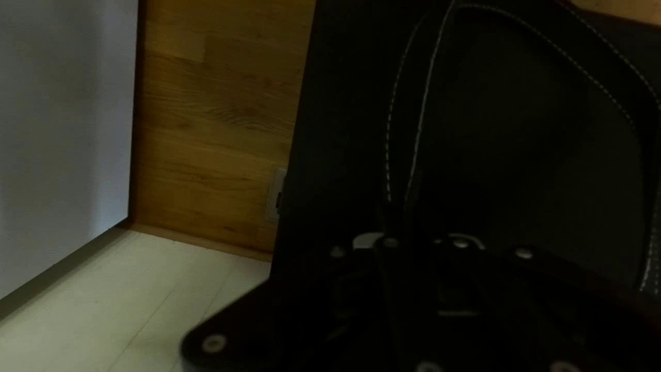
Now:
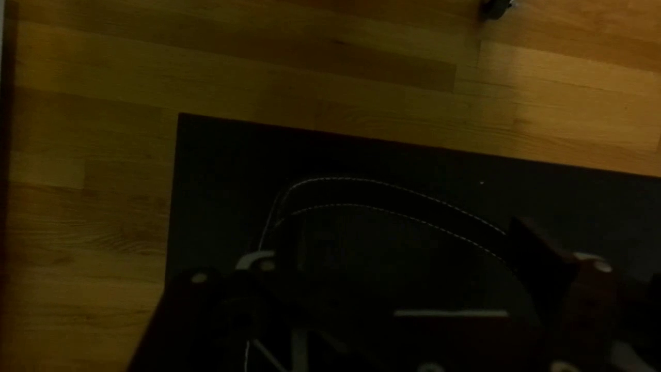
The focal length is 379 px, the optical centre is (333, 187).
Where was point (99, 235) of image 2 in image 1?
[214, 107]
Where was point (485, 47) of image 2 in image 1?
out of view
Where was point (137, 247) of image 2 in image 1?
[244, 121]
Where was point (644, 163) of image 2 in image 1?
out of view
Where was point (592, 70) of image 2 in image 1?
out of view
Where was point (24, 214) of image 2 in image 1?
[156, 80]
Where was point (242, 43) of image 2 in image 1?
out of view
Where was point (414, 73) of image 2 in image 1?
out of view
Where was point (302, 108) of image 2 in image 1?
out of view
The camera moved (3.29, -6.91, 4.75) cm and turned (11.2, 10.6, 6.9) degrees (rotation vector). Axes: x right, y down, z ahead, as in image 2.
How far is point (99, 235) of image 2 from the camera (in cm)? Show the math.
In image 1: (214, 107)
Lens distortion: small
With the camera's turn undone = (214, 107) rotated by (-11.2, -10.6, -6.9) degrees = (129, 199)
Parallax in y = 199 - 235 = -36 px
Pixels from centre = 199 - 187 = 12 px
Depth = (focal length * move down - pixels from centre * move ahead) / parallax = (379 * (-6.91) - 12 * 4.75) / (-36) = (-2618.89 - 57) / (-36) = -2675.89 / (-36) = 74.3 cm
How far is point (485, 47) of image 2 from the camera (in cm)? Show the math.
In image 1: out of view, so can't triangulate
Estimated depth ~ 77.2 cm
